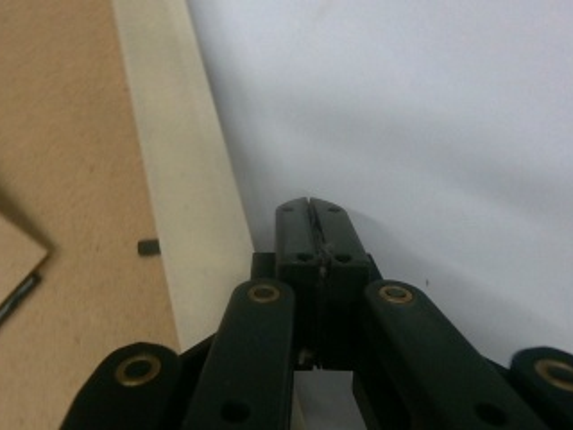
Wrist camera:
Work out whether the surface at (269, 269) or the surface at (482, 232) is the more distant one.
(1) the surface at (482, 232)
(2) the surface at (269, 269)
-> 1
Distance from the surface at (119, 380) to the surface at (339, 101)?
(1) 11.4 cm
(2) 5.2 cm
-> 1
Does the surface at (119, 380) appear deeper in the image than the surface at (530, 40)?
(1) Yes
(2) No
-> 2
